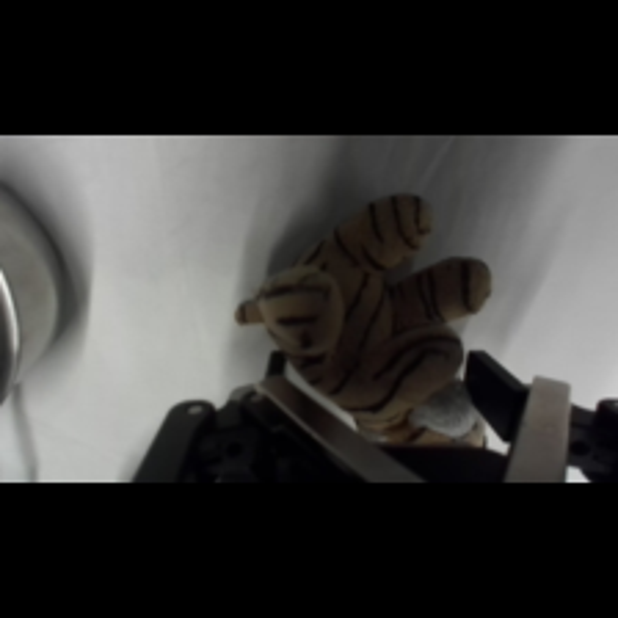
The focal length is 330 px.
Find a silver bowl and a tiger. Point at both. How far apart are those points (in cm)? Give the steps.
Silver bowl: at (26, 321), depth ≈ 13.6 cm
Tiger: at (371, 324), depth ≈ 13.7 cm
Offset across the image ≈ 14.1 cm
Depth offset = 13.7 − 13.6 = 0.1 cm
Straight-line distance = √(offset across the image² + depth offset²) = √(14.1² + 0.1²) = 14.1 cm
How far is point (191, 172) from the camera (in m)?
0.159
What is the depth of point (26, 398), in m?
0.192
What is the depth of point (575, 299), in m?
0.183
